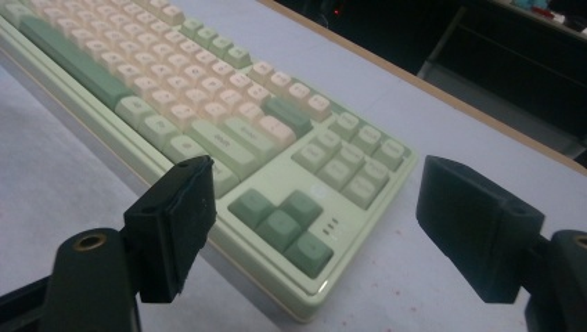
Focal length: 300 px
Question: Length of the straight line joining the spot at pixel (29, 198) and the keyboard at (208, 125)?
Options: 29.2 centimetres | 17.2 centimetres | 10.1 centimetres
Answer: 10.1 centimetres

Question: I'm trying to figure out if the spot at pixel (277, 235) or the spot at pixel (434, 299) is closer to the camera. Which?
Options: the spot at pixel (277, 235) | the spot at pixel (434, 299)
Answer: the spot at pixel (277, 235)

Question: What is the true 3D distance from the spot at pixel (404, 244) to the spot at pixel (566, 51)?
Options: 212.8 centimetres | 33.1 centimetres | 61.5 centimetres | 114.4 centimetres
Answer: 114.4 centimetres

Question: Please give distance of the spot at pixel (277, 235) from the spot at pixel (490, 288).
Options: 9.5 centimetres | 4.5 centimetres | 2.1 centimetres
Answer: 9.5 centimetres

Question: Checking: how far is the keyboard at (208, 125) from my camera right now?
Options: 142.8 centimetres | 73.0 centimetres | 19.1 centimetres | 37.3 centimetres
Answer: 19.1 centimetres

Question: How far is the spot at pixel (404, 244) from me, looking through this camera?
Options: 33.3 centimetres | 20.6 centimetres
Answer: 20.6 centimetres

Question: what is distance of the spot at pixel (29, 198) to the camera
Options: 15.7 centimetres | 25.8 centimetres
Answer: 15.7 centimetres

